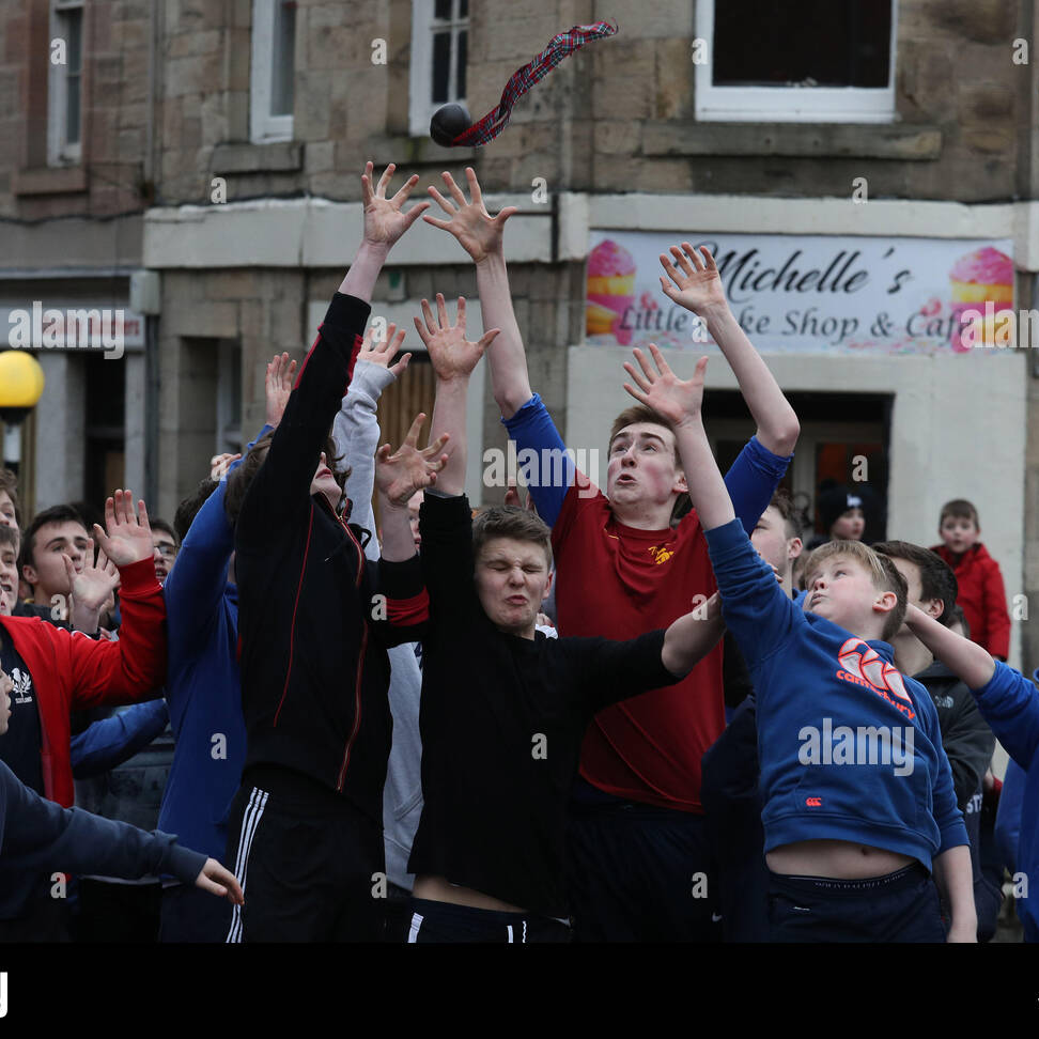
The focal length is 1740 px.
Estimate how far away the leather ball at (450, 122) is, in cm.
576.8
